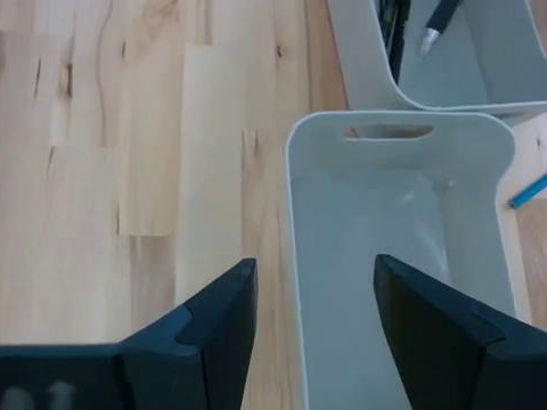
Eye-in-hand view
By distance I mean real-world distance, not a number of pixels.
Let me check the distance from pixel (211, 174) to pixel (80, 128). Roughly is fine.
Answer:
98 mm.
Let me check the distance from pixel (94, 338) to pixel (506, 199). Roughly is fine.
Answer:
321 mm.
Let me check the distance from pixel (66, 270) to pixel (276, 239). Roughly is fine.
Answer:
139 mm.
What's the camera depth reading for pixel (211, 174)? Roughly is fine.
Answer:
266 mm.
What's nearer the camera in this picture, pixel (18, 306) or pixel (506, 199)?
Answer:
Pixel (18, 306).
